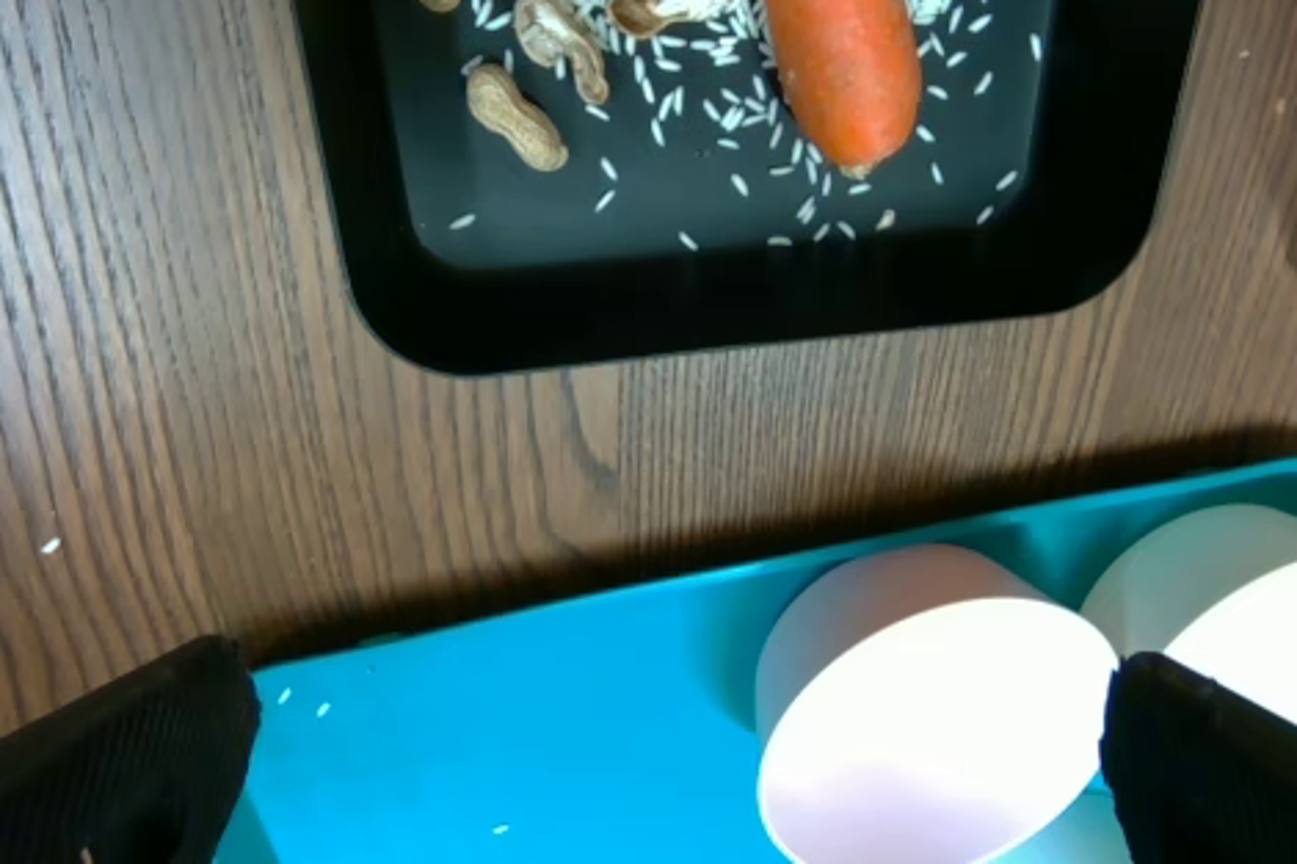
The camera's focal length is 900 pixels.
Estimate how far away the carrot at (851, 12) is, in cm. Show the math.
Actual size ~ 2.9 cm
Edge pixels: (770, 29), (902, 3)
Apparent size = sqrt((902 - 770)**2 + (29 - 3)**2) = 135 px
Depth = focal length * actual size / apparent size = 900 * 2.9 / 135 = 19.3 cm
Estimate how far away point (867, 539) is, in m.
0.30
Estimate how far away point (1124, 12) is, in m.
0.21
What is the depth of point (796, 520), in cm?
28.6
